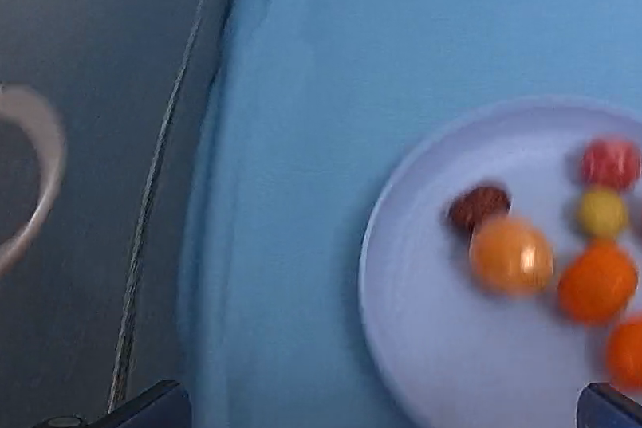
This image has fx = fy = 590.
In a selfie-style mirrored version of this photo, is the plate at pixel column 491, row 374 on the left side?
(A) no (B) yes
B
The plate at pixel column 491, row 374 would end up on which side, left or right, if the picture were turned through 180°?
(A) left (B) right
A
